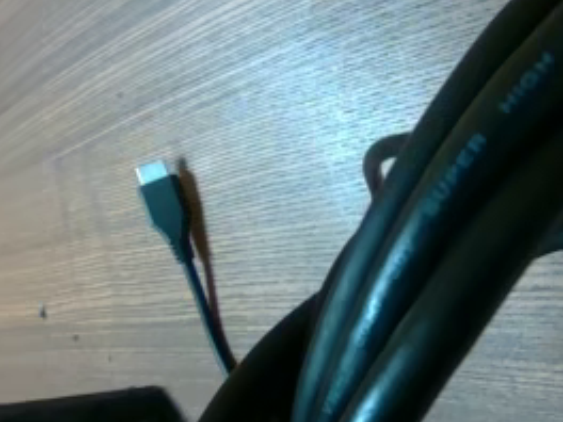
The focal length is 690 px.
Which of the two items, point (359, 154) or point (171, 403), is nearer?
point (171, 403)

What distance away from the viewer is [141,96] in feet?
1.177

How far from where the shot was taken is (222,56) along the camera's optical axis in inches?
12.29

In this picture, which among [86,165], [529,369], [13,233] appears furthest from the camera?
[13,233]

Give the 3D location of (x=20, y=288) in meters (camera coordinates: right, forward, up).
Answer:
(-0.178, 0.481, -0.053)

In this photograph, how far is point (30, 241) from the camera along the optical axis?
46.3 cm

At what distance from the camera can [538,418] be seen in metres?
0.226

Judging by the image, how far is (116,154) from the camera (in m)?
0.381

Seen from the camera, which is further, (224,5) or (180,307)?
(180,307)

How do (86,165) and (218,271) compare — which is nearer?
(218,271)

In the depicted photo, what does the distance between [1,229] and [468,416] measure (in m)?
0.365

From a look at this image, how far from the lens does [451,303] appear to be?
6.4 cm

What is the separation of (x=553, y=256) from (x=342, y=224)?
8.6 cm

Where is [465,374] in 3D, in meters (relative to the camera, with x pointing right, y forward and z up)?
(0.066, 0.244, -0.058)

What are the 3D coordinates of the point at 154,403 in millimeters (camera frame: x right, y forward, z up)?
(-24, 131, -36)

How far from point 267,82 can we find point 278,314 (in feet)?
0.333

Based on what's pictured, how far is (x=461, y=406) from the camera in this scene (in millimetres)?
247

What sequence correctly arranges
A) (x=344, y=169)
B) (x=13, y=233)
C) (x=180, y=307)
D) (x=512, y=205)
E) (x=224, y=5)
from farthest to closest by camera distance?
(x=13, y=233) → (x=180, y=307) → (x=224, y=5) → (x=344, y=169) → (x=512, y=205)

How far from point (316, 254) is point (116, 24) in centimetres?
17.4

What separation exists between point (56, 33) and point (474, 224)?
1.283 ft

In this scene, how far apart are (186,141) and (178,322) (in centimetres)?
9.4

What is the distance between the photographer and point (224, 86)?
313 mm

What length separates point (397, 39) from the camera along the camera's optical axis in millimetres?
248
